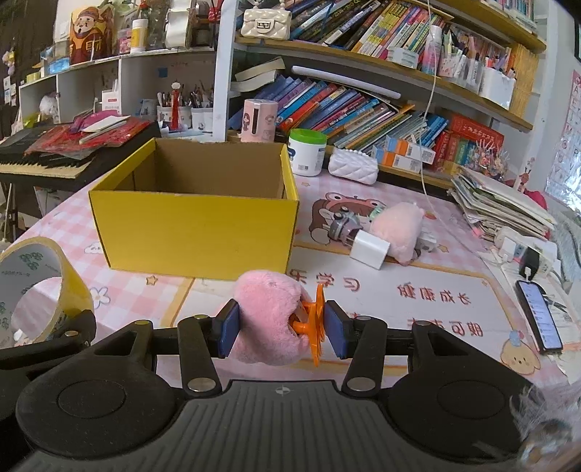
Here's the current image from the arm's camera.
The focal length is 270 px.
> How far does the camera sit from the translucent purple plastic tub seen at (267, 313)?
I don't see any translucent purple plastic tub in this image.
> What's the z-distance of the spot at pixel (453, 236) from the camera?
50.8 cm.
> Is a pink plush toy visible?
Yes.
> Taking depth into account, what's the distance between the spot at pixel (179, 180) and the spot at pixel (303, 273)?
28.9 cm.
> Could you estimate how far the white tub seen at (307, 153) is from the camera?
60.0 cm.
